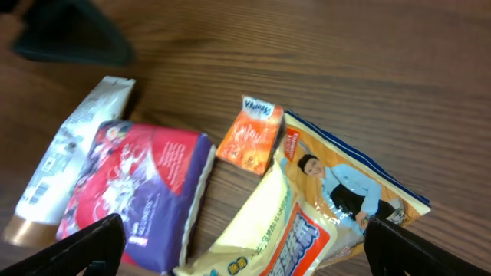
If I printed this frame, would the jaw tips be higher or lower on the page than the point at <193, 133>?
The jaw tips are lower in the frame.

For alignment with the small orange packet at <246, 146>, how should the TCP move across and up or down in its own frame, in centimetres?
Go 0.2 cm right and 4.2 cm down.

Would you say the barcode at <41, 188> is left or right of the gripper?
Left.

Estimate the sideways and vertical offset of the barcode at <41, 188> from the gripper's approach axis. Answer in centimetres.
The gripper should go 21.9 cm left and 9.1 cm down.

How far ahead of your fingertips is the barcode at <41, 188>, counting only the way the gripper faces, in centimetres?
Around 14.6 cm forward.

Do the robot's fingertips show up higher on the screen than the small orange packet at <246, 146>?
No.

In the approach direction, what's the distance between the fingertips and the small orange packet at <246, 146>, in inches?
6.1 in ahead.

